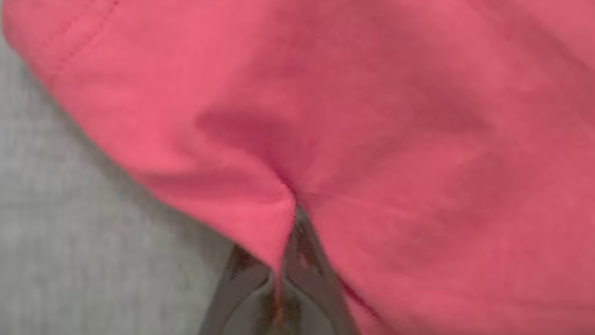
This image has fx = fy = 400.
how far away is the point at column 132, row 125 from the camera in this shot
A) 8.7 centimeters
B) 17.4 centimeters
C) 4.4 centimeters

A) 8.7 centimeters

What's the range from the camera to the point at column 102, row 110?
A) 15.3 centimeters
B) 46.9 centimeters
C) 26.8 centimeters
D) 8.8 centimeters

D) 8.8 centimeters

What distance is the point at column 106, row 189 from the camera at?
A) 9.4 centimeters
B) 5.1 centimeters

A) 9.4 centimeters

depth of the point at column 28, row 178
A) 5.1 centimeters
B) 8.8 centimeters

B) 8.8 centimeters

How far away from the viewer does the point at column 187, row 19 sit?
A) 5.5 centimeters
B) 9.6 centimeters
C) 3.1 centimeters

B) 9.6 centimeters

